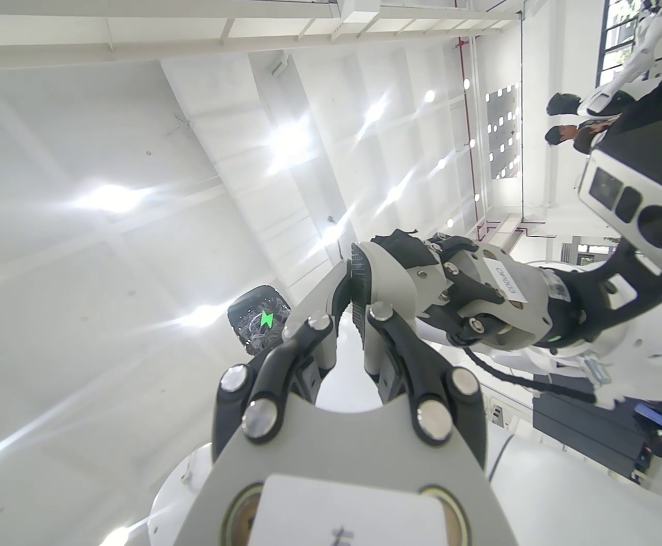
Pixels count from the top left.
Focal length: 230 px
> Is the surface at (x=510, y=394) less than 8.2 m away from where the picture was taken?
yep
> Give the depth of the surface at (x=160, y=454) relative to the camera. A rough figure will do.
4.3 m
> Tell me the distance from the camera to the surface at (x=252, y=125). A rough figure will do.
4.5 m
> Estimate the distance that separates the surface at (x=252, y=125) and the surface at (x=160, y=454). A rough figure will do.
6.5 m
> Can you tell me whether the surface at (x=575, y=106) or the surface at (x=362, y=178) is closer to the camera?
the surface at (x=575, y=106)
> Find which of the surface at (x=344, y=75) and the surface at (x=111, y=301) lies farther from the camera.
the surface at (x=344, y=75)
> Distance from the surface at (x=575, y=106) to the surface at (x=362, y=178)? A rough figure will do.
4.0 m
